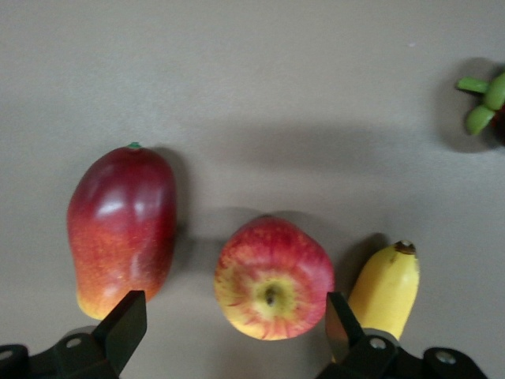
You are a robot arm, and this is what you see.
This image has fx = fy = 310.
**Question:** Tell me the width of the apple at pixel (274, 278) in the real world. Measure in mm. A rough figure will do. Number only.
**Answer:** 72

**Question:** Which sits further from the lens, the banana or the apple at pixel (274, 278)?
**Answer:** banana

